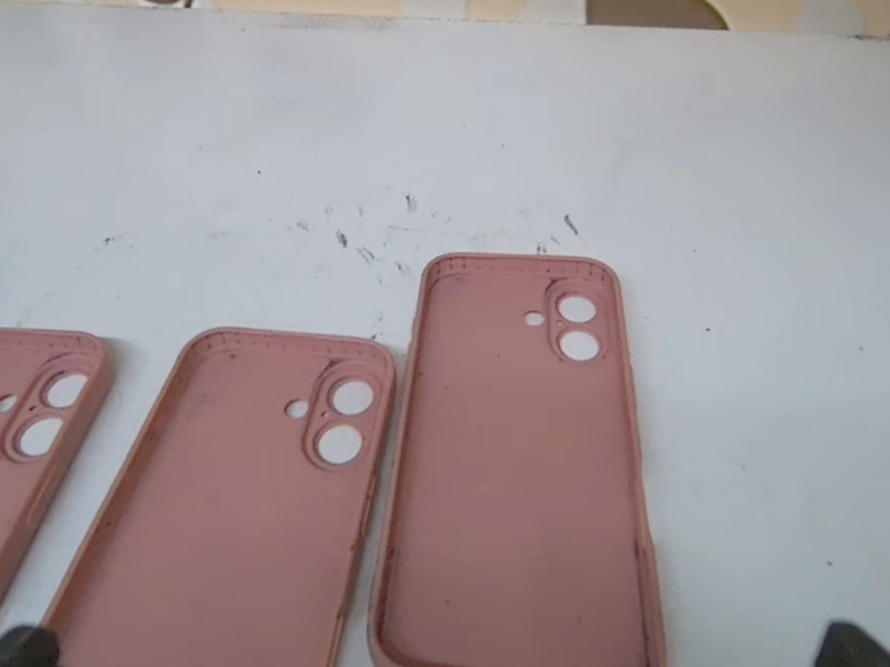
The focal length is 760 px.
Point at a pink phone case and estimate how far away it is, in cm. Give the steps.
Pixel: (204, 597)
Endpoints: (55, 599), (335, 660)
Apparent size = √((335 - 55)² + (660 - 599)²) = 287 px
Actual size ≈ 7.5 cm
Depth = focal length × actual size / apparent size = 760 × 7.5 / 287 = 19.9 cm
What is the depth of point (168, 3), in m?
0.527
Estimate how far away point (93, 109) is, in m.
0.394
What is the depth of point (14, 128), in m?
0.378
